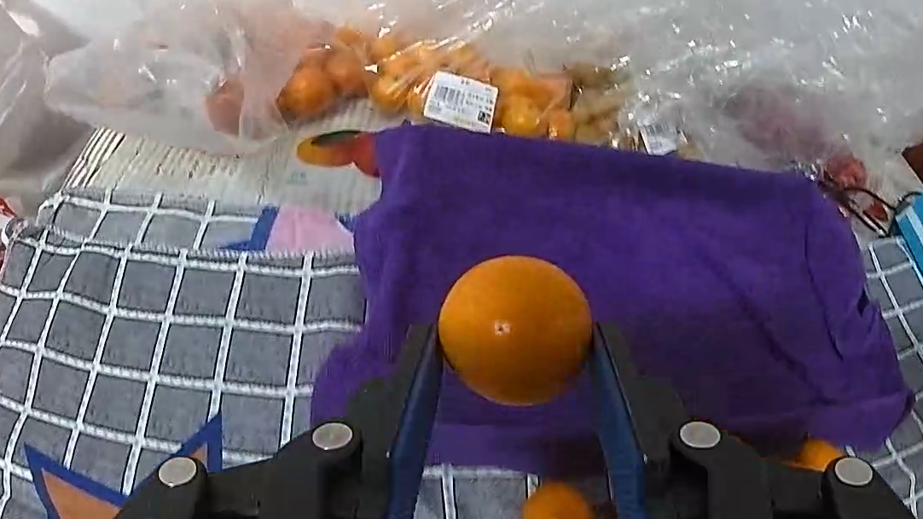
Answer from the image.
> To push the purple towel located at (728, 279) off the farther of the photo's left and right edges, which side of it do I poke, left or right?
right
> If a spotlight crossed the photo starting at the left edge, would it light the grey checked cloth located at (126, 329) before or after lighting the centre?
before
